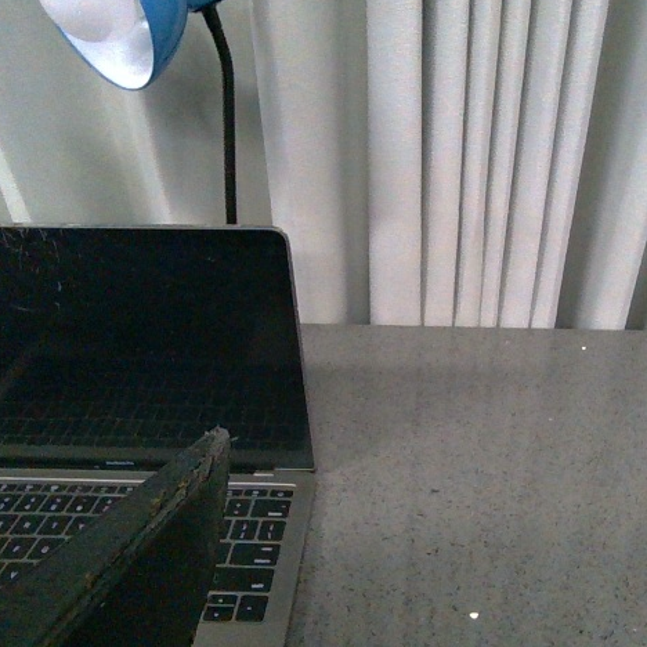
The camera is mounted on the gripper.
**quick check: the black rod at pixel (212, 17) left or right of the tool tip**
left

**Under 30 cm from my fingertips to the keyboard at pixel (14, 521)? True or false?**
false

**how far forward must the claw go to be level with the black rod at pixel (212, 17)**
approximately 41 cm

**Homework: in the wrist camera image, how far above or below the gripper axis is the black rod at pixel (212, 17)?**
up by 6 cm

